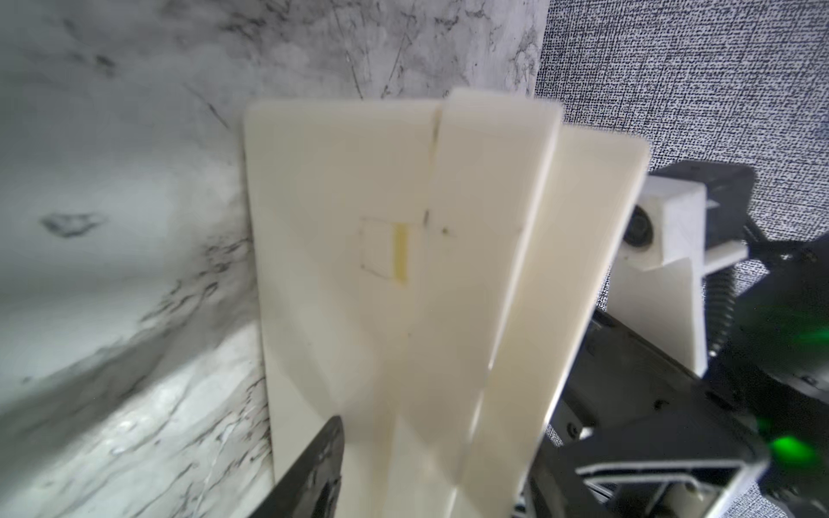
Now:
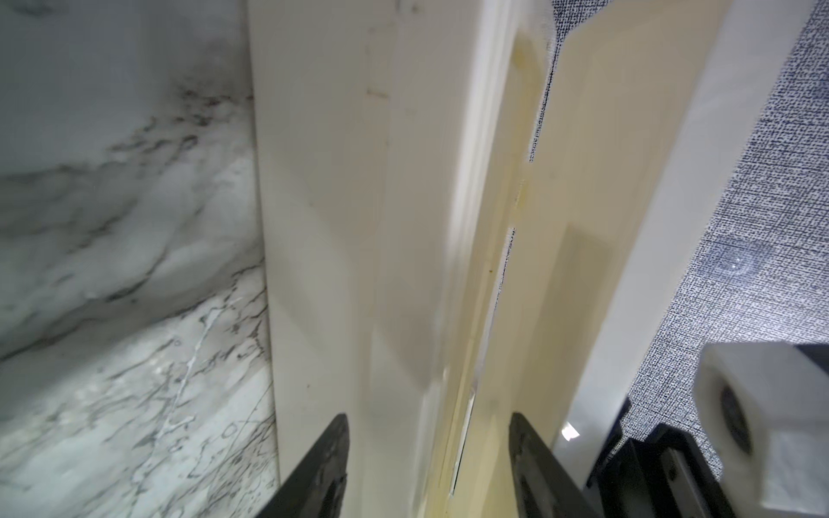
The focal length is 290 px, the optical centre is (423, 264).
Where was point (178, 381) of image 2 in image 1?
[195, 499]
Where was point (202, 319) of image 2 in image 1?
[219, 437]
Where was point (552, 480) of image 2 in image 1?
on the gripper
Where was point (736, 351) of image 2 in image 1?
moved
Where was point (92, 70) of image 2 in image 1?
[126, 263]
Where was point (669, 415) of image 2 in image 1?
hidden
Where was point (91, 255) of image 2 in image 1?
[120, 416]
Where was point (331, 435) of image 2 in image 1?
on the gripper
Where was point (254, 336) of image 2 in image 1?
[266, 436]
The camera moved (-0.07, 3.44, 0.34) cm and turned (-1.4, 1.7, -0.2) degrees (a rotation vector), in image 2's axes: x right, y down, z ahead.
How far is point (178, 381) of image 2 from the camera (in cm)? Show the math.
Same point in image 1: (195, 499)
Lens distortion: small, but non-square pixels can throw off triangulation
Depth ≈ 9.1 cm
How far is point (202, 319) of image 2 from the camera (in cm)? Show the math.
Same point in image 1: (219, 437)
Lens distortion: small, but non-square pixels can throw off triangulation
Depth ≈ 9.2 cm
